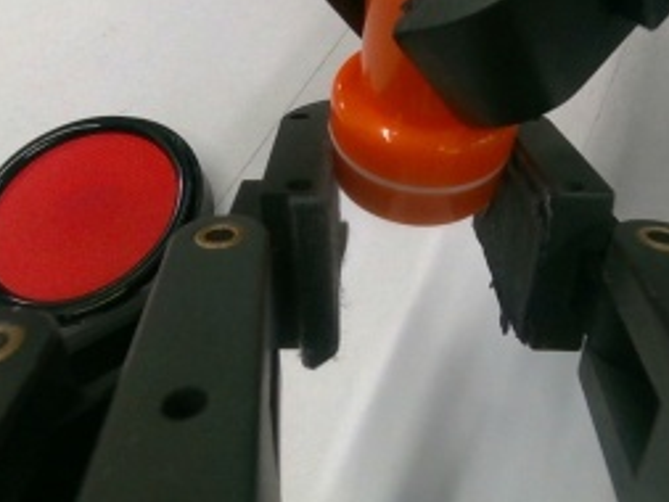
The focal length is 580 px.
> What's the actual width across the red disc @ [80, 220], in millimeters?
55mm
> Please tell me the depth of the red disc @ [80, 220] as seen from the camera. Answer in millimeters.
160mm
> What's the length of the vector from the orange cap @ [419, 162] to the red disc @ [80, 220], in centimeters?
11.9cm
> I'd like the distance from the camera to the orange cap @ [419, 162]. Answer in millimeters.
80mm
